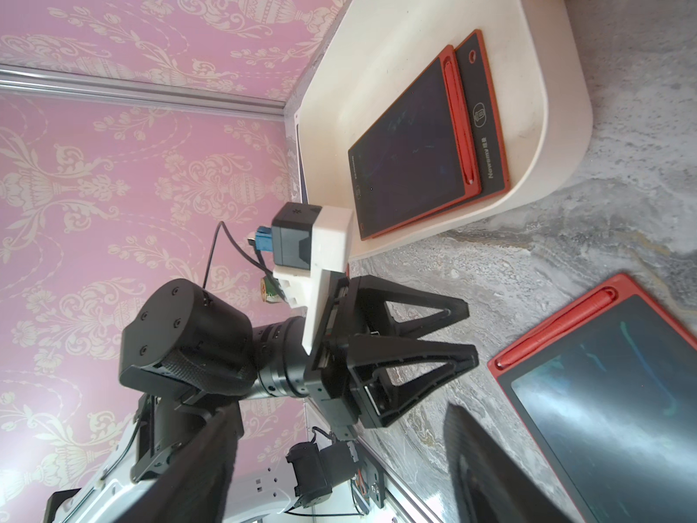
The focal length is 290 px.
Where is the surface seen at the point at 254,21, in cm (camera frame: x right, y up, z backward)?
(-17.1, 40.5, -51.6)

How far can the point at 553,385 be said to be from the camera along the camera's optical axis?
252 mm

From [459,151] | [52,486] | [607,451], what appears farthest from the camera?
[52,486]

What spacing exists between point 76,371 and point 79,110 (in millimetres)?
548

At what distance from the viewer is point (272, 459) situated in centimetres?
84.0

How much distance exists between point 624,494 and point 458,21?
393mm

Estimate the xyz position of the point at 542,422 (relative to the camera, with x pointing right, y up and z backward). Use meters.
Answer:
(0.169, -0.131, -0.264)

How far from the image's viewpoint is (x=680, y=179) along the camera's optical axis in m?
0.178

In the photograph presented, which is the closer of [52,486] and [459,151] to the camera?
[459,151]

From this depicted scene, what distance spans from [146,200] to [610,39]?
32.66 inches

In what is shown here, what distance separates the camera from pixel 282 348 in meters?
0.229

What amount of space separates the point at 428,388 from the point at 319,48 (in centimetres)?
63.1

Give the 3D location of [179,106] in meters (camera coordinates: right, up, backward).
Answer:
(-0.424, 0.363, -0.712)

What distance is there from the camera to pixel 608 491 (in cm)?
22.6

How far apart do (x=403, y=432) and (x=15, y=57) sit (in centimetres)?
96.0

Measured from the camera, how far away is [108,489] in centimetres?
25.9

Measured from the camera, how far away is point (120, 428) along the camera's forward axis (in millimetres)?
687

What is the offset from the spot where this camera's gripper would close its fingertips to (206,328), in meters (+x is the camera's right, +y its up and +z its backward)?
(-0.093, 0.008, -0.097)

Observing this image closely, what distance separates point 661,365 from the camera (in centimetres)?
19.3

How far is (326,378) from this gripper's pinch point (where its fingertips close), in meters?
0.092

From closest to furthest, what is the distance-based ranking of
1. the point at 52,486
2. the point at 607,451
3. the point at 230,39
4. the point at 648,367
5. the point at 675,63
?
the point at 675,63 < the point at 648,367 < the point at 607,451 < the point at 230,39 < the point at 52,486

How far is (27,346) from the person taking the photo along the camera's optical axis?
1.983ft

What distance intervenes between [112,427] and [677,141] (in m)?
1.003

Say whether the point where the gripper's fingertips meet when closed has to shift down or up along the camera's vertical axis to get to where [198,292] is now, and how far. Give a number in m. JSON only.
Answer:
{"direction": "up", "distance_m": 0.029}

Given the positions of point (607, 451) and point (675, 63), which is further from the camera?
point (607, 451)

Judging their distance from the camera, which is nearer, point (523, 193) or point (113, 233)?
point (523, 193)

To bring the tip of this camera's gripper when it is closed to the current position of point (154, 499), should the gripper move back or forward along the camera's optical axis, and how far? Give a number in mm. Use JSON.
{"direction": "back", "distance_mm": 34}
